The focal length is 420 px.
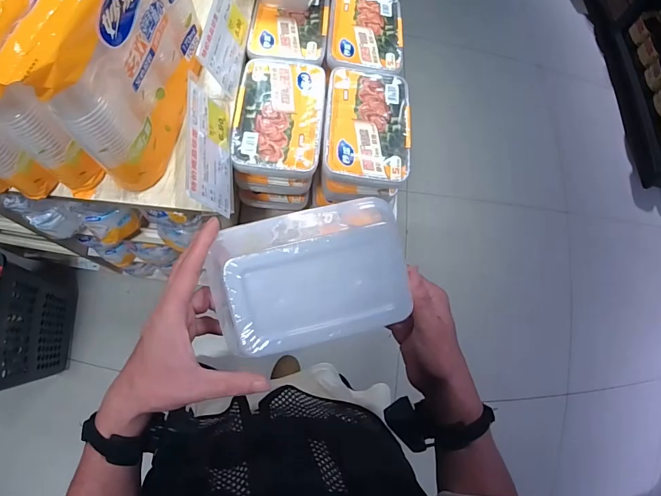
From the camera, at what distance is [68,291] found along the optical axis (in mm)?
1194

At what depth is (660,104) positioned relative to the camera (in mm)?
1648

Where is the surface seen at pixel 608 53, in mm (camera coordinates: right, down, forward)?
(1756, -1117, 1973)

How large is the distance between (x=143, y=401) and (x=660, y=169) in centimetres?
245.1

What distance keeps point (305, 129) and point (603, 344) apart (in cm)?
203.5

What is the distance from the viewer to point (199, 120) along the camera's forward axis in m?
0.445

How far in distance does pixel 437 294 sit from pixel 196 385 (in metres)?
0.227

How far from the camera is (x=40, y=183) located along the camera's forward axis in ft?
1.452

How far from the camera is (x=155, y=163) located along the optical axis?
471mm

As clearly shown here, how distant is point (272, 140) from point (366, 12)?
0.932 ft

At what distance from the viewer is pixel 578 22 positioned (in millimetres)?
1988

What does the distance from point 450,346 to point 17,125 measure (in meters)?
0.477

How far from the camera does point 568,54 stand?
190.1 centimetres

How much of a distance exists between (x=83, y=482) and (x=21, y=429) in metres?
1.306

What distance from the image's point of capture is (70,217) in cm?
66.0

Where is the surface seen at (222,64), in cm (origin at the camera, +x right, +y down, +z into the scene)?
(-13.8, -23.8, 50.0)

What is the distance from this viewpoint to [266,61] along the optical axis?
554 millimetres

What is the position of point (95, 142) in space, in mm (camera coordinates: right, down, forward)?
(-237, -104, 370)
